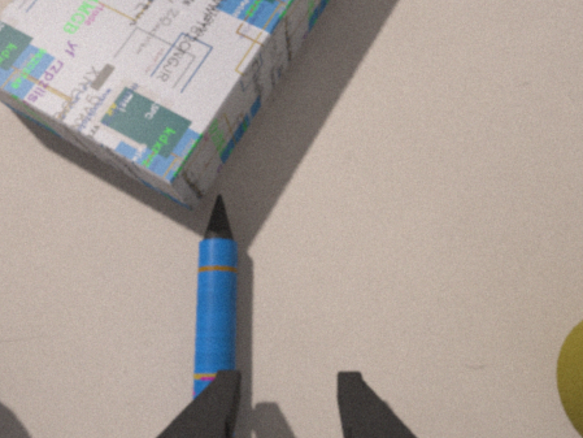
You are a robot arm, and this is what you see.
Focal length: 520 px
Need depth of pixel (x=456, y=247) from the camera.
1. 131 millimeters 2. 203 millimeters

2

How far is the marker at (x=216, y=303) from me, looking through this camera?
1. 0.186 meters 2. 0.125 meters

1

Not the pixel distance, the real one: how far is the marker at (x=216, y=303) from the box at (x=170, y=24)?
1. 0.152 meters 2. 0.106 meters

2

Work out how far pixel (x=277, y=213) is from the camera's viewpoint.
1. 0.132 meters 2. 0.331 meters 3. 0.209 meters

3

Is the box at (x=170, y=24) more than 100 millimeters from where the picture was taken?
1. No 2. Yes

2

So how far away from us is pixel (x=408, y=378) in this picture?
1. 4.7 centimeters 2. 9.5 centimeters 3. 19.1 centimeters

3

